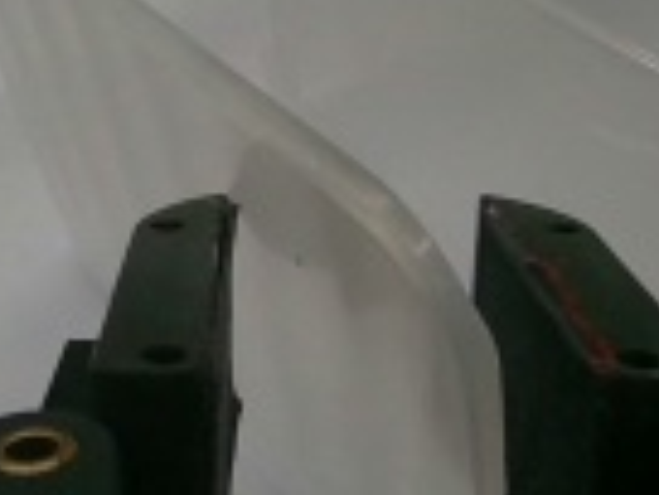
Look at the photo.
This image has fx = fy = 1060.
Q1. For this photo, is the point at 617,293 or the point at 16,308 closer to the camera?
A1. The nearer one is the point at 617,293.

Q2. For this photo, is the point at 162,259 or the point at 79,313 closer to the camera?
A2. The nearer one is the point at 162,259.

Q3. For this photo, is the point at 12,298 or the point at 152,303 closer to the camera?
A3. The nearer one is the point at 152,303.

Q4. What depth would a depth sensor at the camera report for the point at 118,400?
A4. Roughly 3 inches.

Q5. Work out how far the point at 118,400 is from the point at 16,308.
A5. Around 5 inches.

